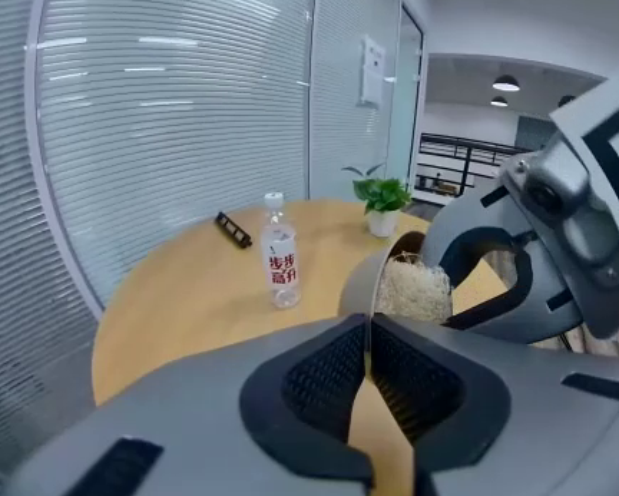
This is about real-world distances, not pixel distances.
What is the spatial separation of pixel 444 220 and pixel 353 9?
165.8 centimetres

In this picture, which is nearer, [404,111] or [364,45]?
[364,45]

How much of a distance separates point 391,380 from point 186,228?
0.85 meters

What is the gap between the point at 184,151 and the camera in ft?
2.24

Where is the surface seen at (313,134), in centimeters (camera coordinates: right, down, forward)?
(-0.2, -61.6, 108.5)

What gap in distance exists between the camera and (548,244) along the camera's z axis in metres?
0.06

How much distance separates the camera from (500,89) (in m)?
2.38

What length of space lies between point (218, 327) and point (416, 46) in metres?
3.15

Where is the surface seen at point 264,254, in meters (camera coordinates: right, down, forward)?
(-0.079, 0.012, 0.389)

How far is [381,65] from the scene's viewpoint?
127.7cm

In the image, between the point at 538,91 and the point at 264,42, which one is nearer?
the point at 264,42

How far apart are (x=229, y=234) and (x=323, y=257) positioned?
0.33 meters

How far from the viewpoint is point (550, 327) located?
0.06m

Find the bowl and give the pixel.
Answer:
(394, 258)

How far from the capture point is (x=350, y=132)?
132.3 centimetres

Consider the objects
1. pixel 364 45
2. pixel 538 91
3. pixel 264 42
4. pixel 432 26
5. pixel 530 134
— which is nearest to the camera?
pixel 264 42

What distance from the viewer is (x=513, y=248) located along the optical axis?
0.08 metres

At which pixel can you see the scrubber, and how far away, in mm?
(413, 291), 103 mm

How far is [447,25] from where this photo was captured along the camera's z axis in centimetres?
144.4
